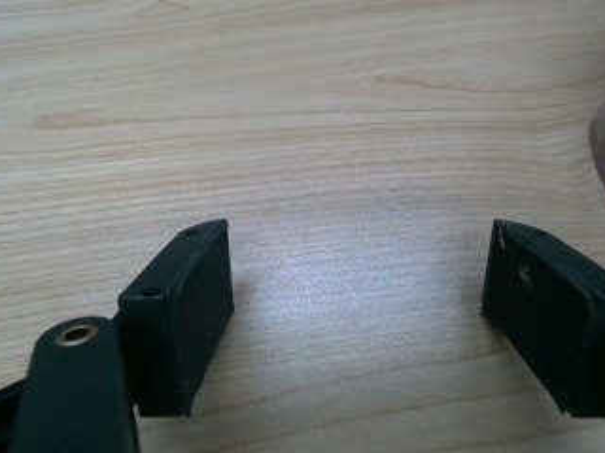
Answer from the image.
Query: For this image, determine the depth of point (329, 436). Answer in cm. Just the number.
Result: 9.1
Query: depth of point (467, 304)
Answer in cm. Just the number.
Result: 10.4
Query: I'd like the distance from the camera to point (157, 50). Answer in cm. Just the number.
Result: 15.6
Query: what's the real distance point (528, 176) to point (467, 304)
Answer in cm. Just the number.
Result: 4.8
